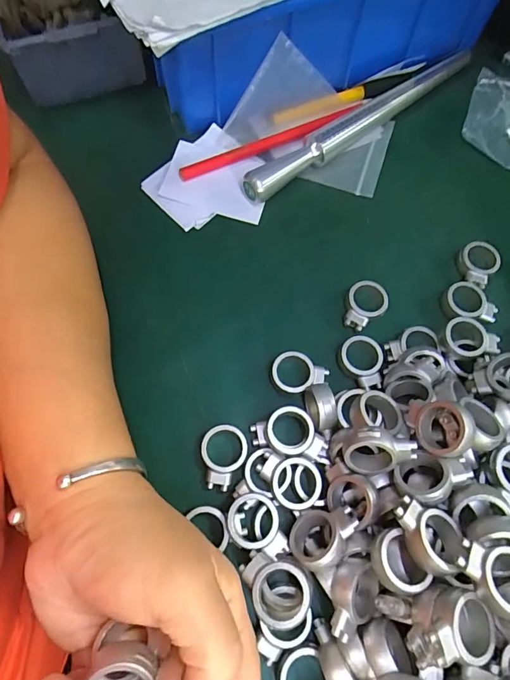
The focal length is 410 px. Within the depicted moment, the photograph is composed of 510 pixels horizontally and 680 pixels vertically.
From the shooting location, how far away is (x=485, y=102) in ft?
1.066

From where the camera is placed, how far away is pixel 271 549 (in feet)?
0.655

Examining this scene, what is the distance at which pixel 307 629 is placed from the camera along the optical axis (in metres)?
0.195

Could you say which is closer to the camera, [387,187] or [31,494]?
[31,494]

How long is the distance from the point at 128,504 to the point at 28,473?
0.046 metres

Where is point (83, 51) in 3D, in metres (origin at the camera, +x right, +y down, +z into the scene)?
(-0.119, -0.201, 0.287)

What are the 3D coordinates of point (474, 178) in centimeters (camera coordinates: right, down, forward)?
(16.7, -12.3, 31.3)

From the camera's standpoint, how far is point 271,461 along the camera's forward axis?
21.6 cm

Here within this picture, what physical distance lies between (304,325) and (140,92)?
0.763ft

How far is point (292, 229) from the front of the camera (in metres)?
0.290

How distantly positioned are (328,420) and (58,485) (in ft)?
0.436

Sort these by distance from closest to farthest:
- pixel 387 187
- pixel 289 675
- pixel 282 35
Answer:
pixel 289 675 → pixel 282 35 → pixel 387 187

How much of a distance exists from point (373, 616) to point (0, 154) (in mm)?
276

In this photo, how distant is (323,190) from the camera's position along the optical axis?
30.6 centimetres

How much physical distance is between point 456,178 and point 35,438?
1.071 ft

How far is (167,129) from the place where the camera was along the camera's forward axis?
0.333 metres

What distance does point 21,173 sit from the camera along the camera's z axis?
211mm

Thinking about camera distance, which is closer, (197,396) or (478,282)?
(197,396)

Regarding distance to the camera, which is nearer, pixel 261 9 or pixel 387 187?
pixel 261 9

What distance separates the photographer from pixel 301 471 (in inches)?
8.83

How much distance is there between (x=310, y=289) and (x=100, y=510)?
0.181 metres

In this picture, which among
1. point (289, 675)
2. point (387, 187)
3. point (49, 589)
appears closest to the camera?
point (49, 589)

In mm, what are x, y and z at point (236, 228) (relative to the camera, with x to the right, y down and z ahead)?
(-13, -80, 294)
